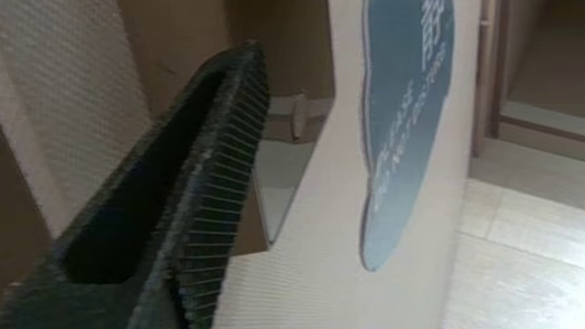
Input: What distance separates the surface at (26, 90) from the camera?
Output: 138mm
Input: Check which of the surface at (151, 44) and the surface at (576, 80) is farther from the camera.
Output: the surface at (576, 80)
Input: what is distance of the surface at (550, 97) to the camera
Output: 1363mm
